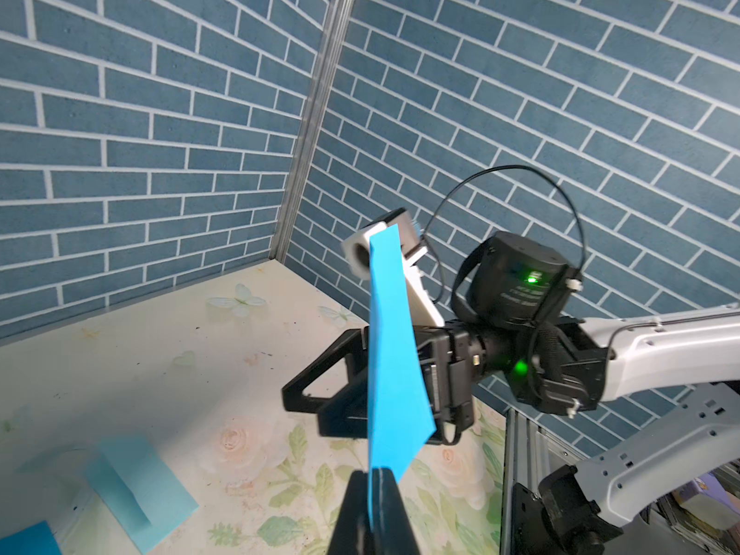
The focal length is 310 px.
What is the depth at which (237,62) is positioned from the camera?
1.799ft

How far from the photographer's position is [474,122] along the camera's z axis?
619mm

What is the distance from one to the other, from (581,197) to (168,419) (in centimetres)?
74.7

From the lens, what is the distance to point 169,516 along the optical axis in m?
0.327

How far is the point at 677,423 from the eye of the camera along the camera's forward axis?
342 mm

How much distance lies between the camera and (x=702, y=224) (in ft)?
1.681

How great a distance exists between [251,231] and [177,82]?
0.333m

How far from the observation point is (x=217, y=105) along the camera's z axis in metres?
0.551

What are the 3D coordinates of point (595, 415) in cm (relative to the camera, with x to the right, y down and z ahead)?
(48.5, 27.9, 64.8)

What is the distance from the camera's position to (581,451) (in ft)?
2.219

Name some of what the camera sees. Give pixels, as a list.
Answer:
- narrow blue paper (392, 366)

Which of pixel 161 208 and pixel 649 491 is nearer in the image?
pixel 649 491

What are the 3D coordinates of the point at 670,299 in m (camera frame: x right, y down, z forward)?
(0.540, 0.038, 0.552)

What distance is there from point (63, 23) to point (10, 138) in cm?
13.1

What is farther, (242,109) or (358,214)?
(358,214)

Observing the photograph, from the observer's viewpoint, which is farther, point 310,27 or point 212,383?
point 310,27

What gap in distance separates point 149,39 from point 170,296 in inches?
14.71

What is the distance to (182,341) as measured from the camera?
0.520 m
